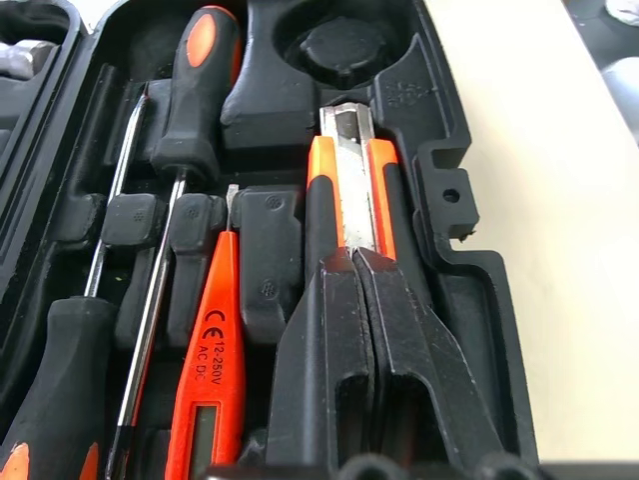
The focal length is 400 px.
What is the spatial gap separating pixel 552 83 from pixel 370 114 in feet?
0.327

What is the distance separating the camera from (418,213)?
12.1 cm

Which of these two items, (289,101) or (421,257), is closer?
(421,257)

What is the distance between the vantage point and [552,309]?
134 mm

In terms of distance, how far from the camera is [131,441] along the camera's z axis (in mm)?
110

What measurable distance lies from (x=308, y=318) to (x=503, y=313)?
0.197ft

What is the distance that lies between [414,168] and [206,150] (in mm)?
74

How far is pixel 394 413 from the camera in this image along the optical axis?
2.37 inches

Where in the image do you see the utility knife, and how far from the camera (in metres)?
[351,190], 0.126 metres

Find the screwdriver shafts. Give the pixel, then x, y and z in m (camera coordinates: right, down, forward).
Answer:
(150,301), at (-0.052, 0.019, 0.122)

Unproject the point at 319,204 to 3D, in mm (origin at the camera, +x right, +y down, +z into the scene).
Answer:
(1, -11, 121)

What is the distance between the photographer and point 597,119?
0.170m

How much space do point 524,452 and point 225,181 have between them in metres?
0.129

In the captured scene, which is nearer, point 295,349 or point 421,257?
point 295,349

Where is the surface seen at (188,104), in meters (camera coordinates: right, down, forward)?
(-0.050, -0.052, 0.151)

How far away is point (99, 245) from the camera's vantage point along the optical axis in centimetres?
13.3

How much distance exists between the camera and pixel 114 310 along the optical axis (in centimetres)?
12.3

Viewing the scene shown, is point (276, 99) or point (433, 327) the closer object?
point (433, 327)

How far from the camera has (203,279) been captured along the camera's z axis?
0.124m
